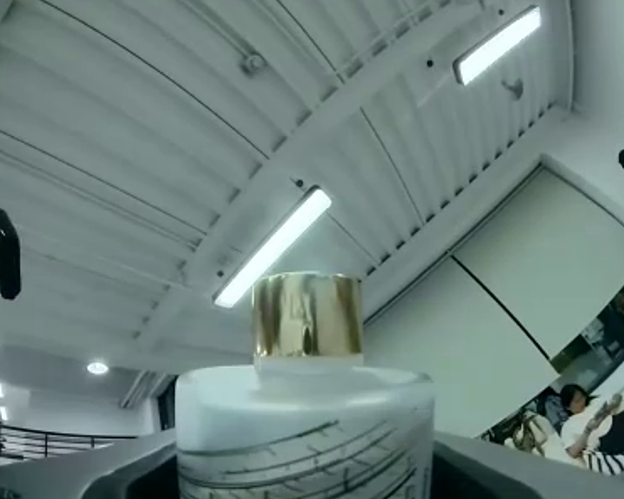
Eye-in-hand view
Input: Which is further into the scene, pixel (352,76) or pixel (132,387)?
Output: Pixel (132,387).
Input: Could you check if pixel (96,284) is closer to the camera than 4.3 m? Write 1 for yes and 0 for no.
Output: 1
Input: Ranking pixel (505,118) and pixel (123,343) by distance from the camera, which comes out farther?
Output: Pixel (505,118).
